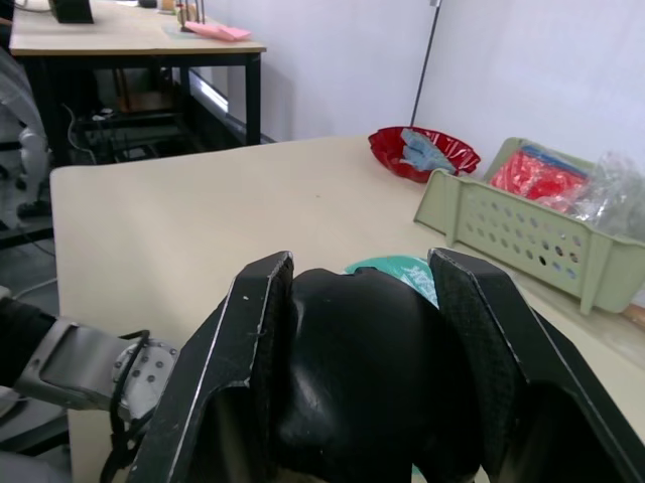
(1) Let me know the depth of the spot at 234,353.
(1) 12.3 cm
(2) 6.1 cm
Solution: 2
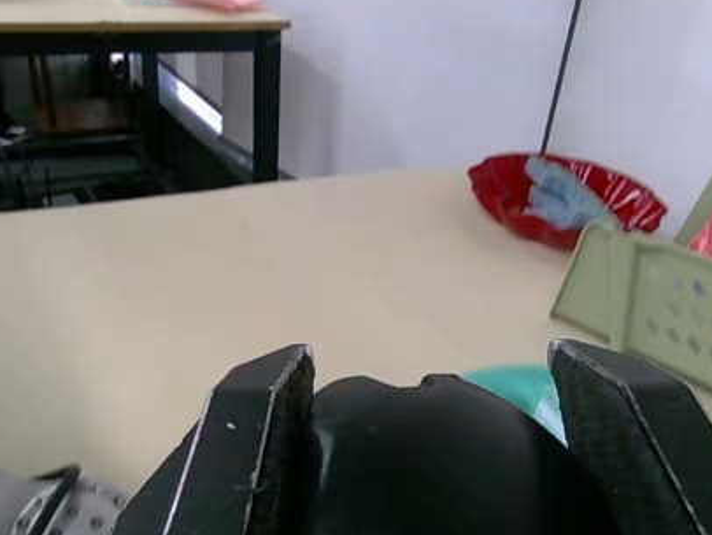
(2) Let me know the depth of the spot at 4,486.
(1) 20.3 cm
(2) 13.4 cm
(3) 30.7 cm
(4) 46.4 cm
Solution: 3
